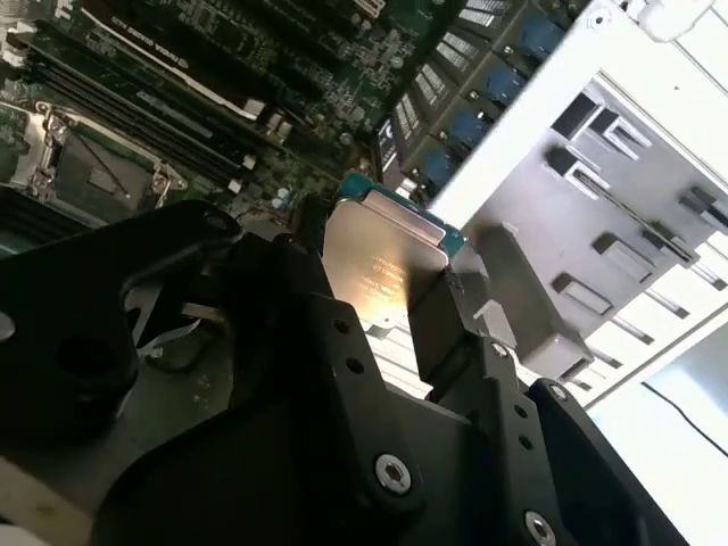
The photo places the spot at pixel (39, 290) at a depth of 2.6 inches.
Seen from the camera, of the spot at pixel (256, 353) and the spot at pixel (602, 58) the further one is the spot at pixel (602, 58).
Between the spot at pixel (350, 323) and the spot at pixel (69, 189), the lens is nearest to the spot at pixel (350, 323).
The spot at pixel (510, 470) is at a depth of 2.9 inches.
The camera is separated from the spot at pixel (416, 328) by 6.0 inches.
